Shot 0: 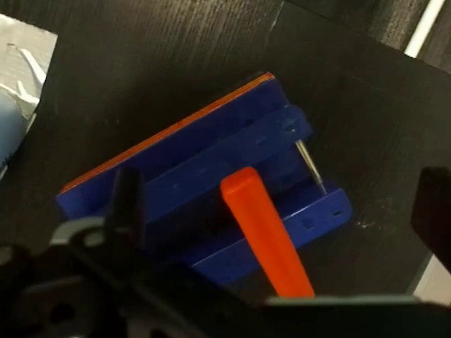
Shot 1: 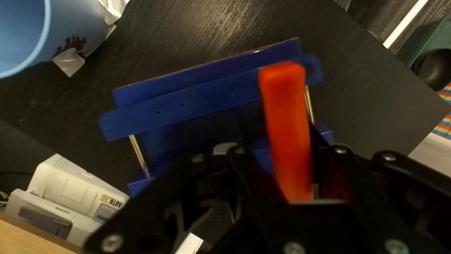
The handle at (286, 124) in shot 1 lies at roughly 14 centimeters from the camera.
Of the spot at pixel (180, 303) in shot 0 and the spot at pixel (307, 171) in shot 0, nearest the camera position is the spot at pixel (180, 303) in shot 0.
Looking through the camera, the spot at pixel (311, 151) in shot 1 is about 14 centimeters away.
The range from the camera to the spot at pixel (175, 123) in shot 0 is 38 centimeters.
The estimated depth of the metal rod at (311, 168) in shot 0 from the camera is 39 centimeters.
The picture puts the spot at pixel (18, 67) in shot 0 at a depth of 37 centimeters.
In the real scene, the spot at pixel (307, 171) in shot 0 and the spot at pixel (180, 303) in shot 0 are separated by 31 centimeters, point to point.
